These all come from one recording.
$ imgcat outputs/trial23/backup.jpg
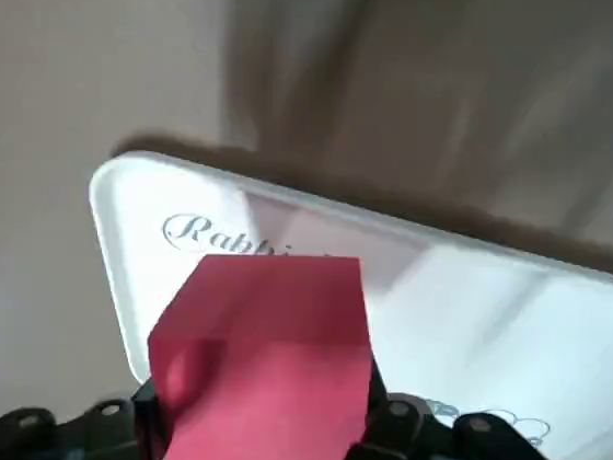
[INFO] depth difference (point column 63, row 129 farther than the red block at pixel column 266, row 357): 6.9cm
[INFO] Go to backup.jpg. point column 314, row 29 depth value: 13.4cm
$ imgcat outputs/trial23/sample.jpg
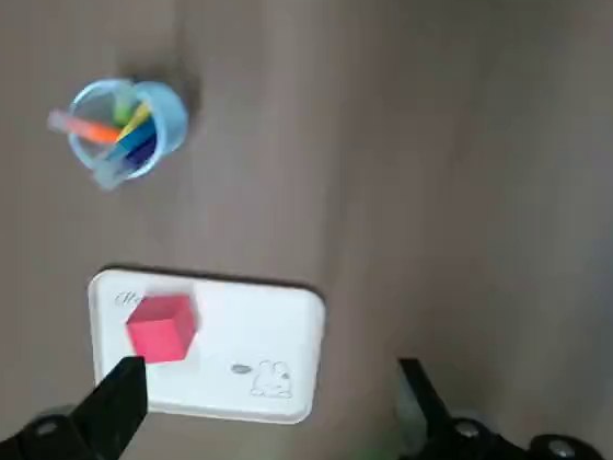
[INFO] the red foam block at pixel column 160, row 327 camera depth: 50.1cm
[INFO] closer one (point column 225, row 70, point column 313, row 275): point column 225, row 70
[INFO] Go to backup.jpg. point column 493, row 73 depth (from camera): 13.1cm
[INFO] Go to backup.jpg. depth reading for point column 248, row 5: 13.3cm
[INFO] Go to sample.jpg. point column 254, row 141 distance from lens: 48.6cm
